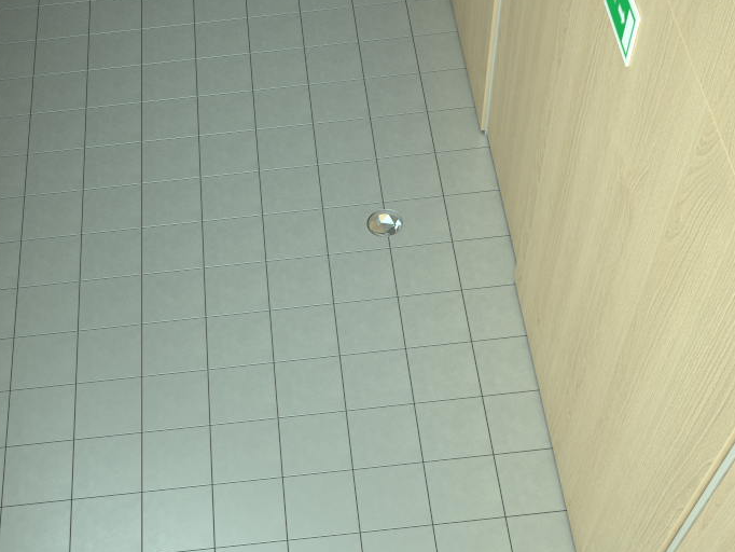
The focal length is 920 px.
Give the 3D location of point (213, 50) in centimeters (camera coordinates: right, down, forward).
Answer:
(-92, -128, 607)

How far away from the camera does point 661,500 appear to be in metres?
2.78

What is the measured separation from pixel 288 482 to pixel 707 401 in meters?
2.14

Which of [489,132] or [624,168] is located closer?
[624,168]

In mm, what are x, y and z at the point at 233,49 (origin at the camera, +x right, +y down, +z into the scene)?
(-804, -1283, 6068)

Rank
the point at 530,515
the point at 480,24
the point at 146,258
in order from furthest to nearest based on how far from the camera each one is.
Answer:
the point at 480,24
the point at 146,258
the point at 530,515

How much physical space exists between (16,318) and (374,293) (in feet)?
5.97

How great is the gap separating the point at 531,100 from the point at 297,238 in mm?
1367

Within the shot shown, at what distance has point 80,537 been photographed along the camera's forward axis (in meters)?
3.91

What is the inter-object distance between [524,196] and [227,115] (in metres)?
1.93

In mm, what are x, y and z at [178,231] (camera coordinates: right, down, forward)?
(-1003, -220, 5113)

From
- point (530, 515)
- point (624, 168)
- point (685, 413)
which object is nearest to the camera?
point (685, 413)

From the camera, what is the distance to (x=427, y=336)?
4602 mm

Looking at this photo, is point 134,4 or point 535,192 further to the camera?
point 134,4

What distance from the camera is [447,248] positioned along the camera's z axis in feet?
16.3

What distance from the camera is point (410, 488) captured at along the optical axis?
4.04 meters

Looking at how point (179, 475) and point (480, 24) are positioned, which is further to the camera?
point (480, 24)

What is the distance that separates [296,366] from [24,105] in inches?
98.9

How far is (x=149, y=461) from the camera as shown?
164 inches

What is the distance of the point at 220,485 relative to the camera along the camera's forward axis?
4071 millimetres

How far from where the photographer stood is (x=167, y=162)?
5.46 m

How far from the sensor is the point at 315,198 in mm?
5240

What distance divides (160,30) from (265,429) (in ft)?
9.75
